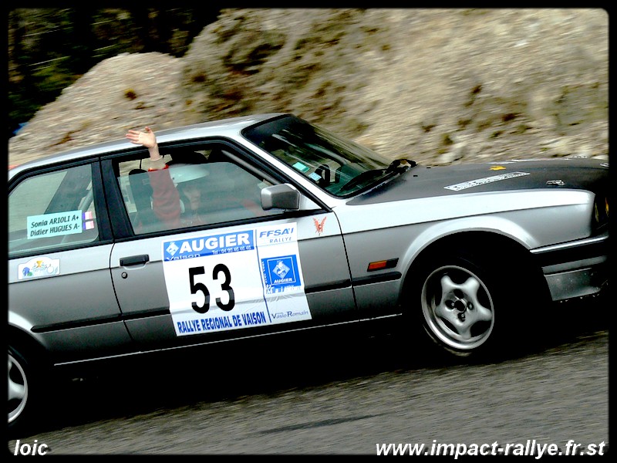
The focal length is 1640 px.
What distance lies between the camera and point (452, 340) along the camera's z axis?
10.4 meters

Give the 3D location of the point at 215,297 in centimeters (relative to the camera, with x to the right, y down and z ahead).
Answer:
(-60, 42, 1059)

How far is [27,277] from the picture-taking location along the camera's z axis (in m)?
11.3

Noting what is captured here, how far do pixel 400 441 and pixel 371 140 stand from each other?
41.6ft

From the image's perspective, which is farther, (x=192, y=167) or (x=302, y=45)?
(x=302, y=45)

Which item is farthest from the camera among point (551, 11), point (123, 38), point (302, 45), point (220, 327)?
point (123, 38)

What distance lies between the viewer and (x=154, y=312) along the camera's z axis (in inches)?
425

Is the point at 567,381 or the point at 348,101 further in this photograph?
the point at 348,101

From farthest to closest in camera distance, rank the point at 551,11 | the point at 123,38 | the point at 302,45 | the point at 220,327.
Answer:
the point at 123,38
the point at 302,45
the point at 551,11
the point at 220,327

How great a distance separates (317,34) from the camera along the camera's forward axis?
24.4 m

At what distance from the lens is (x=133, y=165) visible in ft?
37.6

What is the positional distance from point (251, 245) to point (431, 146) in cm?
946

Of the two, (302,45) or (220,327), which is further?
(302,45)

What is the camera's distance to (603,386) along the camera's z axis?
901 cm

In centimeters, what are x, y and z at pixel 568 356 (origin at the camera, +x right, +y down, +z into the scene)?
(159, 76, 1002)

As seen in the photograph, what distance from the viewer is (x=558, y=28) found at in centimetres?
2011

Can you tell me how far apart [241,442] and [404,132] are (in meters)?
11.5

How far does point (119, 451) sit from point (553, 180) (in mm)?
3204

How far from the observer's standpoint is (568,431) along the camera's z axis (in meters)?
8.09

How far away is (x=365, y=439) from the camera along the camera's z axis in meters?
8.87

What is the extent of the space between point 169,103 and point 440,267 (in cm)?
1651

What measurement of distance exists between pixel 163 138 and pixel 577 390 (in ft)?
12.2

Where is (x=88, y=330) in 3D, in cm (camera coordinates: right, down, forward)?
(-148, 67, 1108)
